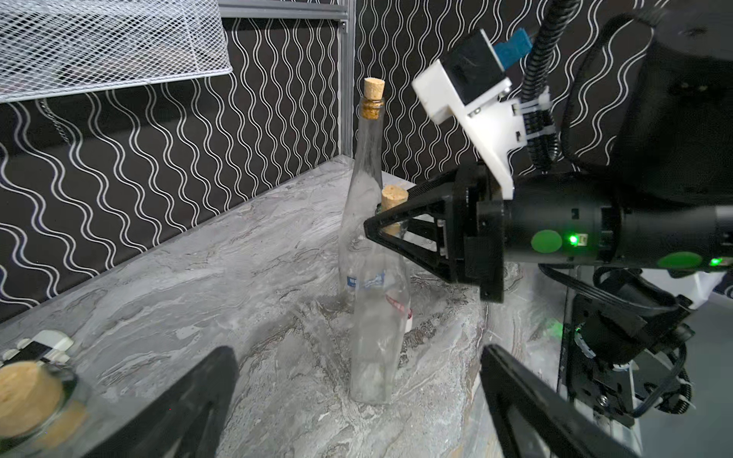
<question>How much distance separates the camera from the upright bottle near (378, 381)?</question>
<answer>Approximately 0.316 meters.</answer>
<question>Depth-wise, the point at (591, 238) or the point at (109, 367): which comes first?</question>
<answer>The point at (591, 238).</answer>
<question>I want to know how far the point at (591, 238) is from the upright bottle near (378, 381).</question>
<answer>Approximately 0.270 meters.</answer>
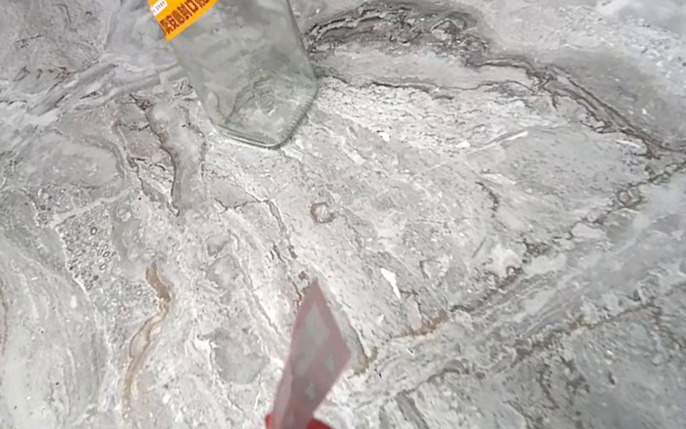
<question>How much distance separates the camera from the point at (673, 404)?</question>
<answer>Approximately 0.228 meters.</answer>
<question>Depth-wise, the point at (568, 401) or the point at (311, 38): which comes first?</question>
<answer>The point at (568, 401).</answer>
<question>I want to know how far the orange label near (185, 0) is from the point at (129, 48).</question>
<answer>Approximately 0.197 meters.</answer>
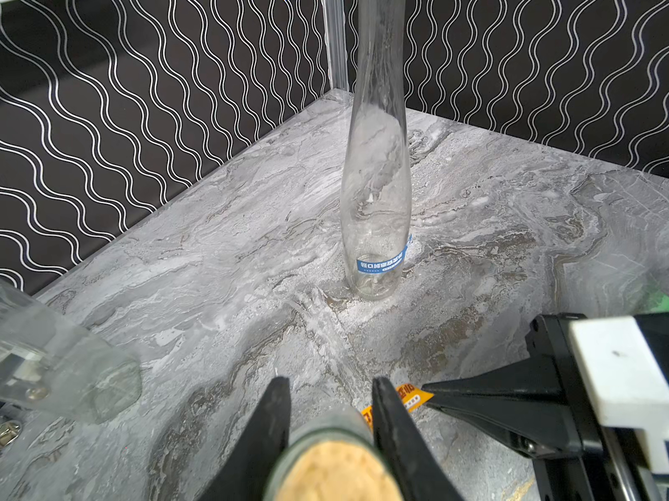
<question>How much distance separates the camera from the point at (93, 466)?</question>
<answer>Approximately 0.296 meters.</answer>
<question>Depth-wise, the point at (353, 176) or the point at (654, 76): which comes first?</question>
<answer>The point at (353, 176).</answer>
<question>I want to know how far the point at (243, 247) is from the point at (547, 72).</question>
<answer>Approximately 0.612 meters.</answer>
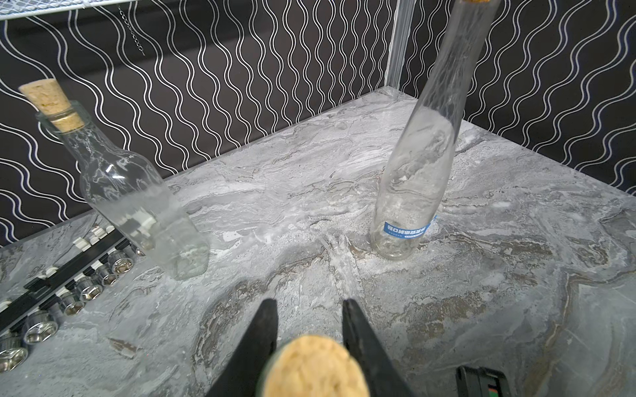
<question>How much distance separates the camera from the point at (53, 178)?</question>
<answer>Approximately 0.426 meters.</answer>
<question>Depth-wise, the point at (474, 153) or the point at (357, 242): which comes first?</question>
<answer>The point at (357, 242).</answer>
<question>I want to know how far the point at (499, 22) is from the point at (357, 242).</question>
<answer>Approximately 0.577 meters.</answer>
